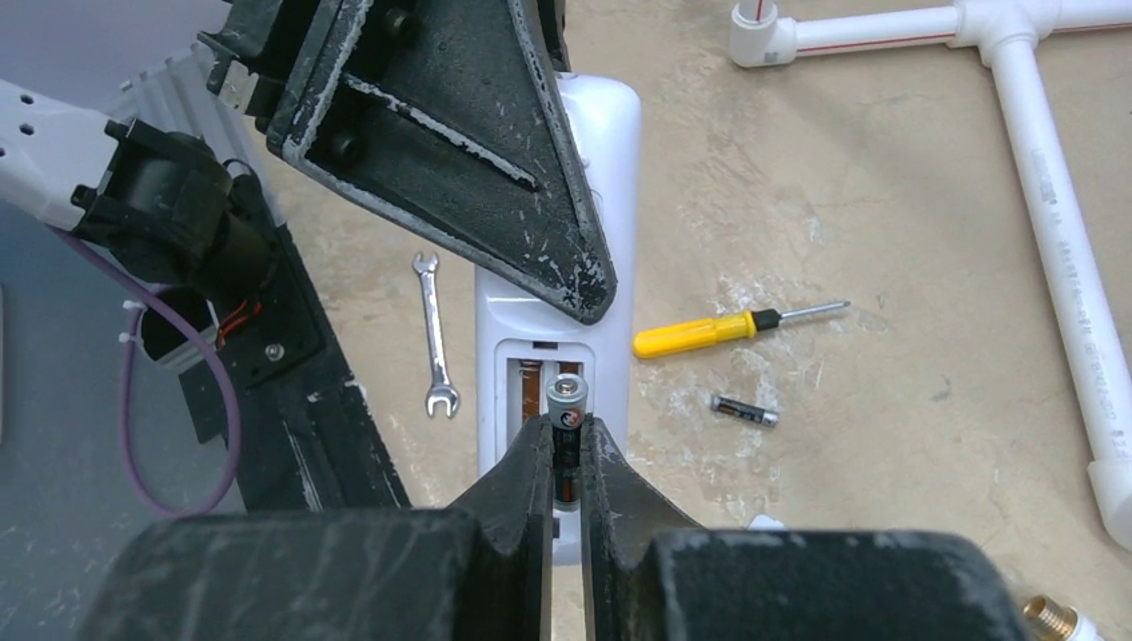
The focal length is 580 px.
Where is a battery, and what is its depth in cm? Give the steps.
Position in the image: (725, 406)
Endpoints: (712, 401), (777, 420)
Size in the image = √((777 − 712)² + (420 − 401)²) = 68 px
Physical size ≈ 4.2 cm
Depth = focal length × physical size / size in the image = 580 × 4.2 / 68 = 35.8 cm
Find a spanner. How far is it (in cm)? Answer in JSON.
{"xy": [442, 393], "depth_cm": 41.5}
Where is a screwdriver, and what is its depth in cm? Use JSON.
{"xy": [685, 337], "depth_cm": 38.8}
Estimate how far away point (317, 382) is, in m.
0.437
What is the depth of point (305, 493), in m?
0.406
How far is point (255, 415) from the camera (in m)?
0.434
